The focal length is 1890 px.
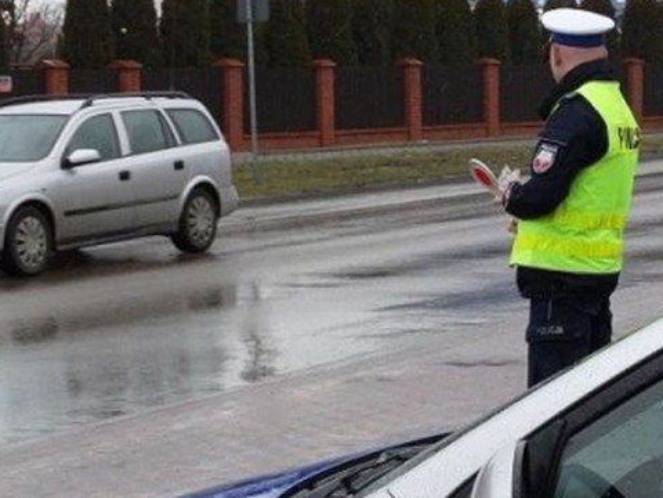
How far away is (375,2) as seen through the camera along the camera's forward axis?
45973 mm

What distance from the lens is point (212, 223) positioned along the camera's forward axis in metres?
19.3

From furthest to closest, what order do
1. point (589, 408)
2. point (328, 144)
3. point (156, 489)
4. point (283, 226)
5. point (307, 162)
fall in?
point (328, 144) > point (307, 162) > point (283, 226) > point (156, 489) > point (589, 408)

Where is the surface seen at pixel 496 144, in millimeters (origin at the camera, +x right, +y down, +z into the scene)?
(3748, -2369, 42745)

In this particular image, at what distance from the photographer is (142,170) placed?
60.5 ft

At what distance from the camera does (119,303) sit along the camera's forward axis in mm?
14706

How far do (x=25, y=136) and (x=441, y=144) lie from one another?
26.2 meters

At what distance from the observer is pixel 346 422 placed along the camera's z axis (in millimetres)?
9118

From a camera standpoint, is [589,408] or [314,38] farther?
[314,38]

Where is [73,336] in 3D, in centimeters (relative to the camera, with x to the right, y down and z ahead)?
(-175, 59, 1286)

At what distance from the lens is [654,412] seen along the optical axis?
8.93ft

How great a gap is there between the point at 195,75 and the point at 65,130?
22.0 m

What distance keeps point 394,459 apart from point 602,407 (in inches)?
30.9

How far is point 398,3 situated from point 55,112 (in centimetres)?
2938

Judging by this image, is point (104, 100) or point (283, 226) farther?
point (283, 226)

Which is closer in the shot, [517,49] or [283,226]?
[283,226]

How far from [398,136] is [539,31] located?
8.25 metres

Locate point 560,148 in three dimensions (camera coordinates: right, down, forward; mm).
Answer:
(750, -329, 6170)

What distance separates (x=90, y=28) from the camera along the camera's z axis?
3946 centimetres

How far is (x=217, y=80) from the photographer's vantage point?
40085 millimetres

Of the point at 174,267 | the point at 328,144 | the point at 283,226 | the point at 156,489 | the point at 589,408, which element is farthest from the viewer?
the point at 328,144

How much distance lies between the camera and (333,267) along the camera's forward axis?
17072 mm

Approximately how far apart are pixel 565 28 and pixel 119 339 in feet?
22.4
